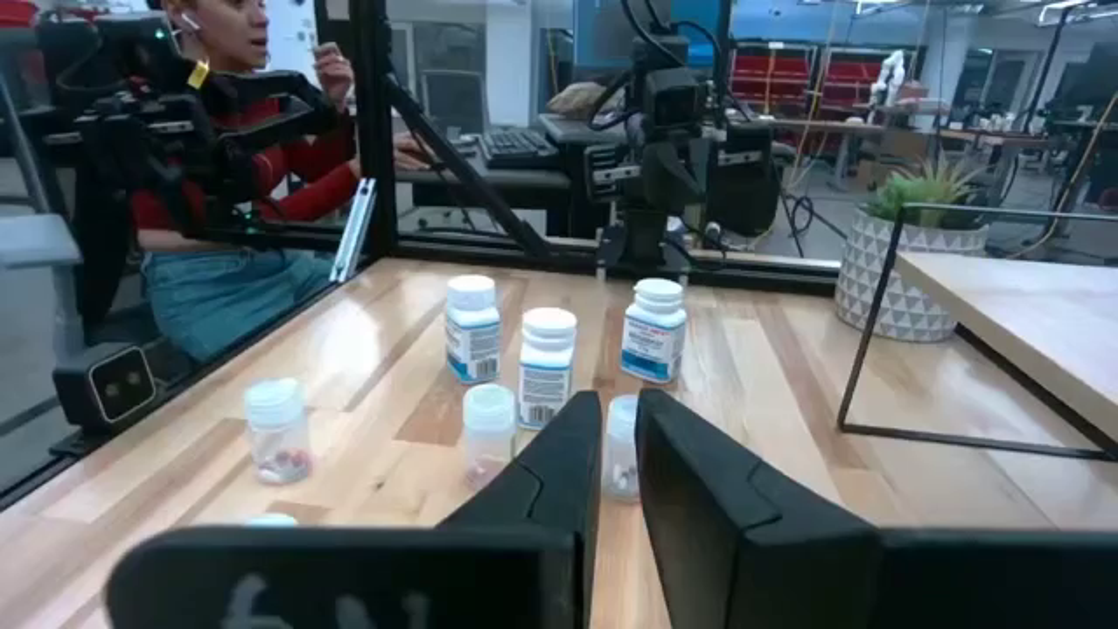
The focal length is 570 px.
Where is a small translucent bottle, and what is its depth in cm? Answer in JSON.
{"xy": [273, 395], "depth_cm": 34.6}
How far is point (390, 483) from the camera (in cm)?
36.5
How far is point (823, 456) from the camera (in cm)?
41.3
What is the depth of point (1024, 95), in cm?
280.6
